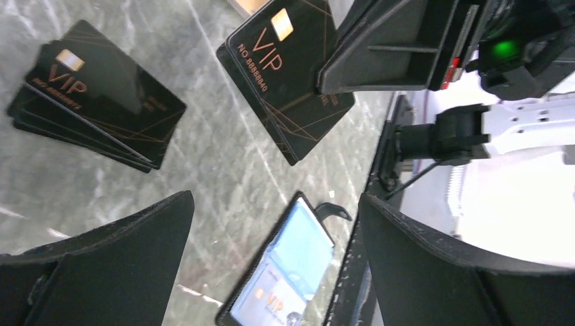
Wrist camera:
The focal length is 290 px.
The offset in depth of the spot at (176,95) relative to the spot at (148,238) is thirteen centimetres.
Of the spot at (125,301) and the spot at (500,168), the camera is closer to the spot at (125,301).
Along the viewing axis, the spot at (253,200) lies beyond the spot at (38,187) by twelve centimetres.
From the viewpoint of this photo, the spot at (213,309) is twenty-five centimetres away.
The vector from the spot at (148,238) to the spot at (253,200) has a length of nineteen centimetres.
